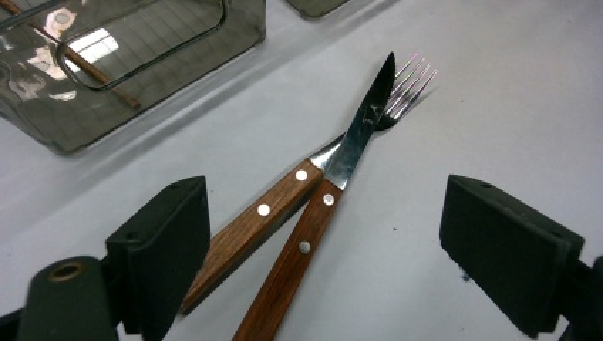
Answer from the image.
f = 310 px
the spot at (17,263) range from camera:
14.6 centimeters
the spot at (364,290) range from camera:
15.1 centimeters
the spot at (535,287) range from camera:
6.5 centimeters
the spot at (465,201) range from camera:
8.4 centimeters
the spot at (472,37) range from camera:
23.5 centimeters
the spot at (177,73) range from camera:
17.9 centimeters
